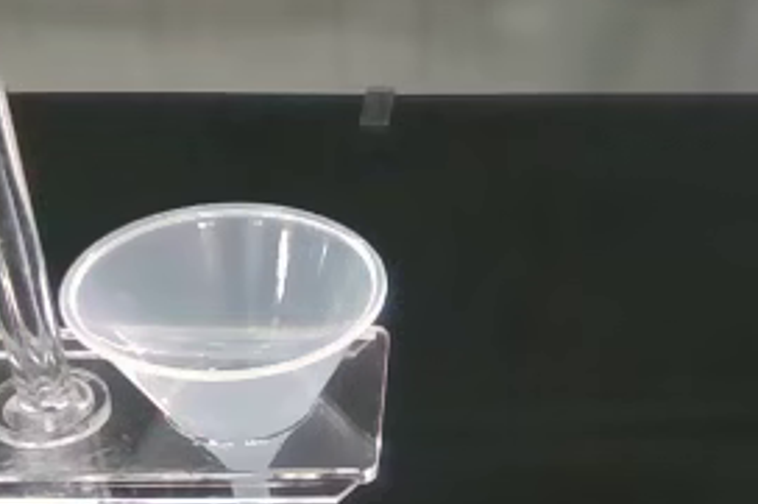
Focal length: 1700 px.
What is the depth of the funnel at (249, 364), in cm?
47.6
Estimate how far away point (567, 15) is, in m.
1.375
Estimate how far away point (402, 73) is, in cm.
139.1
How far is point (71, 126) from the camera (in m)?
1.010
